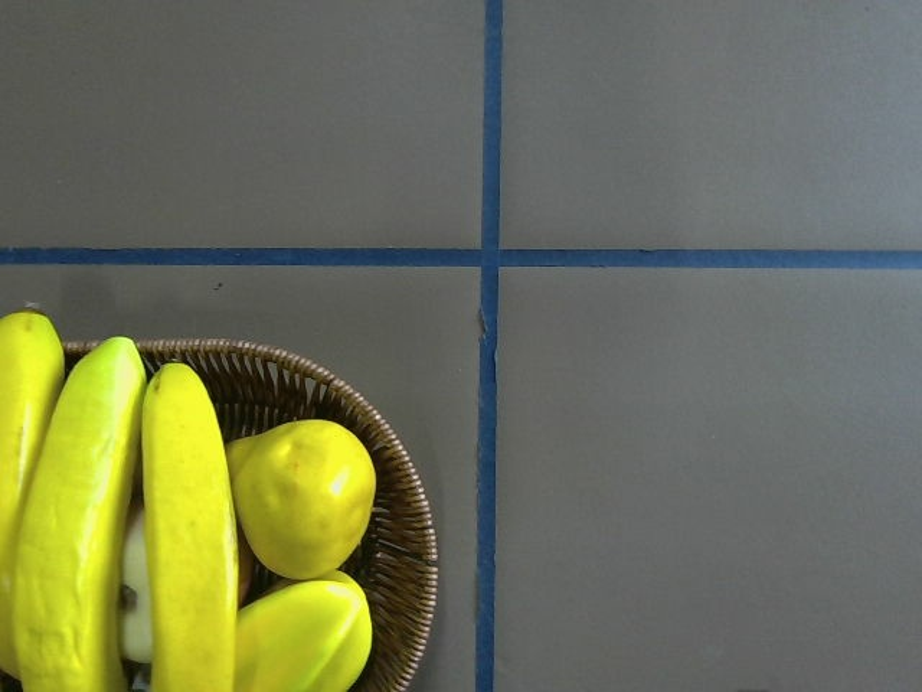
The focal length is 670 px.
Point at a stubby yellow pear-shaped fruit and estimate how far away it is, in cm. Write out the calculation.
Position in the image: (300, 495)
Opposite edges: (283, 425), (332, 572)
Size in the image = √((332 − 283)² + (572 − 425)²) = 155 px
Real size ≈ 7.5 cm
Depth = focal length × real size ÷ size in the image = 670 × 7.5 ÷ 155 = 32.4 cm
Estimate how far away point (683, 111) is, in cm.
37.8
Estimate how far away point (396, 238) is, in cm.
38.5
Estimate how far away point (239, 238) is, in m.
0.391
